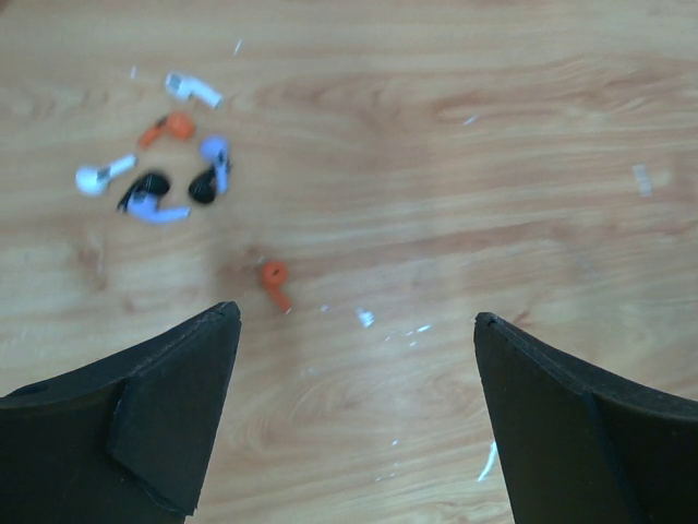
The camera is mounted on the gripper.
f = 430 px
The estimated depth of point (252, 325) from the camera is 26.5 centimeters.
The estimated depth of point (524, 382) from the camera is 10.4 centimeters.
The estimated depth of point (242, 347) from the camera is 26.3 centimeters.
The estimated depth of point (558, 228) from the camera is 31.9 centimeters.
The estimated depth of point (546, 243) from the camera is 31.6 centimeters.
